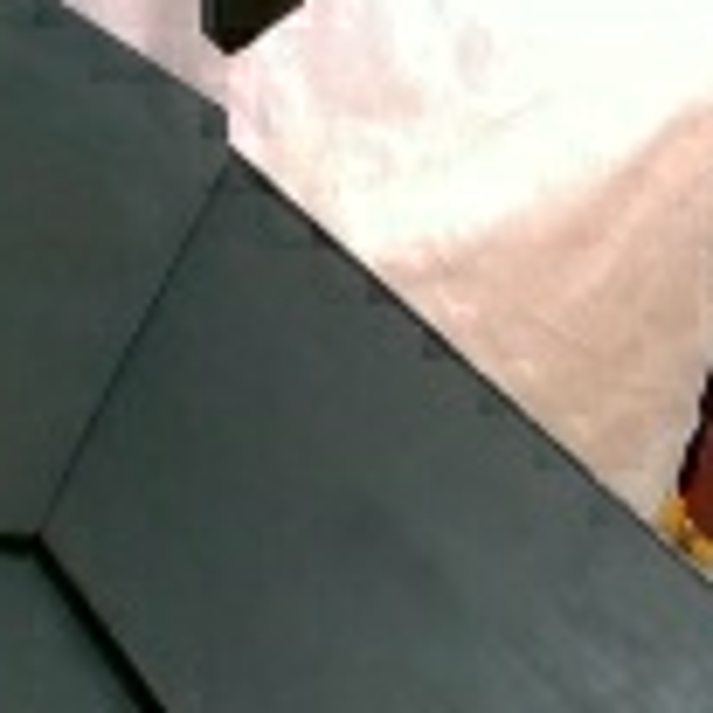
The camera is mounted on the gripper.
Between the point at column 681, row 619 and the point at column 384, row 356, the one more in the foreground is the point at column 681, row 619.
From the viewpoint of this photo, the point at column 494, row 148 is 649 mm away.
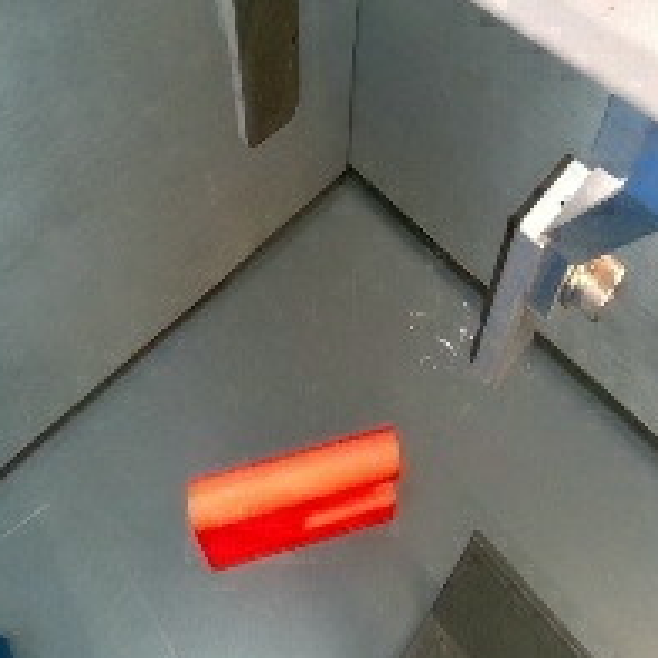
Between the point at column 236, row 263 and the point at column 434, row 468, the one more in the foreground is the point at column 434, row 468.
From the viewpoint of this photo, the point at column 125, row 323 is 329 mm away.
